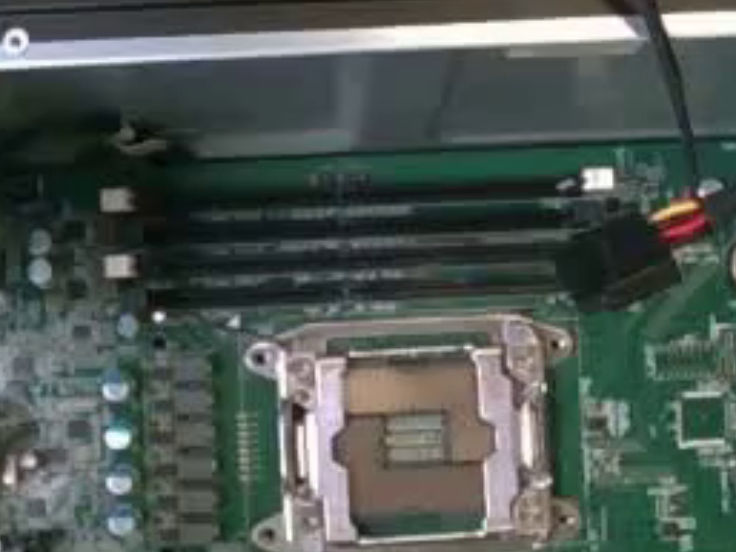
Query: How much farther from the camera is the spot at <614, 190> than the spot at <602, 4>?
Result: 5.7 in
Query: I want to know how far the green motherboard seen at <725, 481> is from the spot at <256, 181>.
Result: 7.0 in
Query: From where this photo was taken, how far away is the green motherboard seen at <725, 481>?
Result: 14.1 in
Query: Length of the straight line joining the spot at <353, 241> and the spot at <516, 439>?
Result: 3.2 in
